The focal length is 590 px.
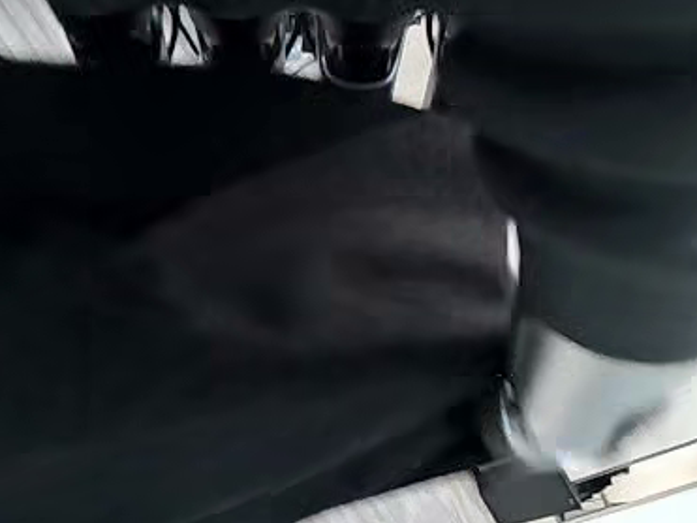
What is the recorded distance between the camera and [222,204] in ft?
0.362

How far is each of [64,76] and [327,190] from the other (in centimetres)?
5.1

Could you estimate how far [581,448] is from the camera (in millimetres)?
115

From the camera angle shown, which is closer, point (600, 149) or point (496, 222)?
point (600, 149)

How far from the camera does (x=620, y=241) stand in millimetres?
74

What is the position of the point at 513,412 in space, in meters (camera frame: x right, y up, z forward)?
(0.033, -0.031, 0.116)

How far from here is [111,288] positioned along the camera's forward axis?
0.351 feet

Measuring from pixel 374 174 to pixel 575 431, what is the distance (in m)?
0.064

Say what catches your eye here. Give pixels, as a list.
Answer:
- black garment (104, 305)

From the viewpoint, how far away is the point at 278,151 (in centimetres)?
11.6

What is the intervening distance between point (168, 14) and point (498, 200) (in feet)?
0.228

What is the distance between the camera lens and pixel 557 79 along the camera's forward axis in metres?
0.063

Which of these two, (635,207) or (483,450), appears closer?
(635,207)

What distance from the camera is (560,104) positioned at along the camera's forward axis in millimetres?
65

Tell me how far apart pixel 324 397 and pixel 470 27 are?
0.217 feet

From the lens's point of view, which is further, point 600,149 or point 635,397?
point 635,397

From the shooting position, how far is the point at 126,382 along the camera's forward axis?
99 millimetres

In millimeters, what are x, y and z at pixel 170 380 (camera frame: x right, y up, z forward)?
(-31, -21, 100)
